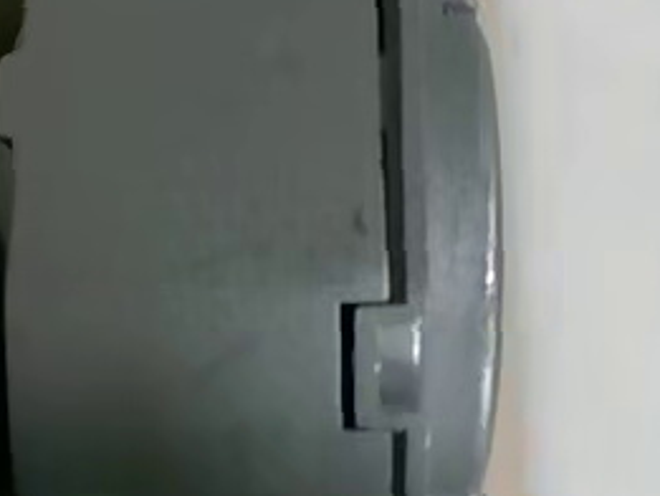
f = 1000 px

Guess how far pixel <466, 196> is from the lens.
It's roughly 8.0 centimetres from the lens.
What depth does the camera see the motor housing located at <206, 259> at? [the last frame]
Maybe 6.8 centimetres.
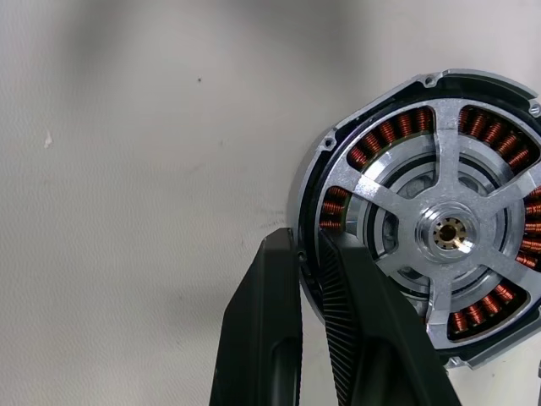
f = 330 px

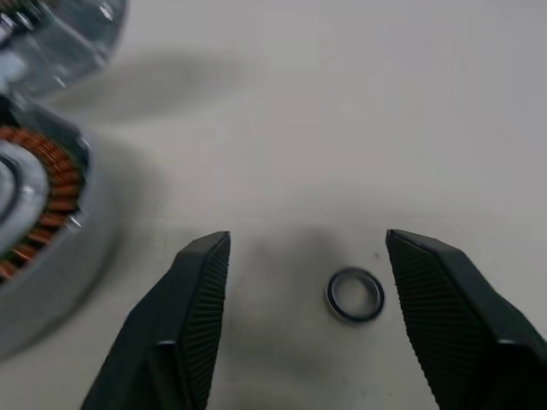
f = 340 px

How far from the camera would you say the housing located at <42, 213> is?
Close to 10.3 centimetres.
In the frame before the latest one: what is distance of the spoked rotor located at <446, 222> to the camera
I'd estimate 9.3 centimetres.
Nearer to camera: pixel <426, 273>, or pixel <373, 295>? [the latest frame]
The nearer one is pixel <426, 273>.
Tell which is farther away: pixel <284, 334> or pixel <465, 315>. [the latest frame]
That's pixel <284, 334>.
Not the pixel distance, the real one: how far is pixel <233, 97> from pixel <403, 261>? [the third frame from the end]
I get 1.6 centimetres.
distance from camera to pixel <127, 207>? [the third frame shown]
It's 12.4 centimetres away.
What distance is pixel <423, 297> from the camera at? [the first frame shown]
About 7.0 centimetres from the camera.
